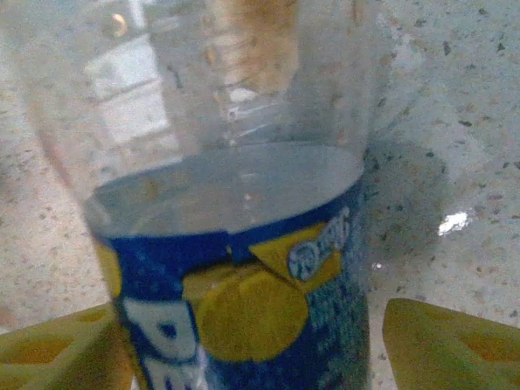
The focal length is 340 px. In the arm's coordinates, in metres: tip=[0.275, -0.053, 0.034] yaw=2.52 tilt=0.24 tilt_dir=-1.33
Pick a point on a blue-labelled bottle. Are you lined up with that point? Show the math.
Blue-labelled bottle: pixel (238, 308)
Going straight down, the gripper lands at: (274, 270)
Gap right in the picture ≈ 0.002 m
Gap up in the picture ≈ 0.026 m (measured in the arm's xy plane; from this camera angle, the point appears below the landing spot)
Picture right, in the arm's axes = (cos(yaw), sin(yaw)) = (cos(2.52), sin(2.52)) = (-0.813, 0.582)
Picture up, in the arm's axes = (-sin(yaw), cos(yaw)) = (-0.582, -0.813)
Move = gap right × picture right + gap up × picture up = 0.002 × (-0.813, 0.582) + 0.026 × (-0.582, -0.813) = (-0.017, -0.020) m
Goal = tip + move = (0.275, -0.053) + (-0.017, -0.020) = (0.258, -0.073) m
Distance to move = √((-0.017)² + (-0.020)²) = 0.026 m
Lined up (within 0.02 m)? 0.026 ≥ 0.02, so no
